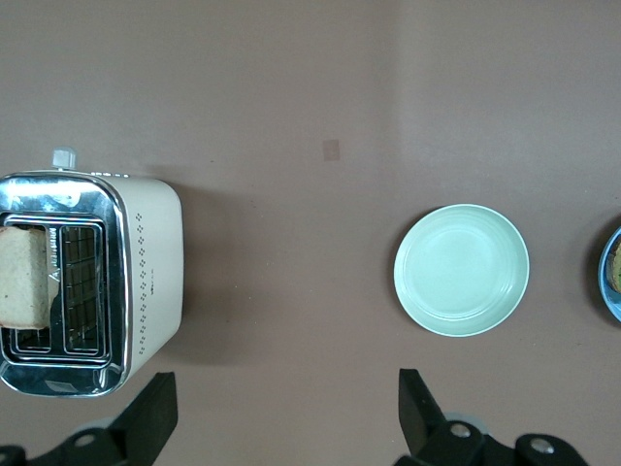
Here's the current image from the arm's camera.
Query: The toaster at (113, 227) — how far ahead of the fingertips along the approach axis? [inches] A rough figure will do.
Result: The remaining forward travel before the fingers are even with the toaster at (113, 227) is 9 in.
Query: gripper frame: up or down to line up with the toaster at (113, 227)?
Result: For pointing at the toaster at (113, 227), the required vertical shift in the end effector's frame is up.
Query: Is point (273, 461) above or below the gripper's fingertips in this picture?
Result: Point (273, 461) appears below the gripper's fingertips in the picture.
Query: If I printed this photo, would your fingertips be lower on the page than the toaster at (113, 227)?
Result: Yes.
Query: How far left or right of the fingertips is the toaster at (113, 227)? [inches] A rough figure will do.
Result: Taken left-right from the claw, the toaster at (113, 227) is located 8 in to the left.
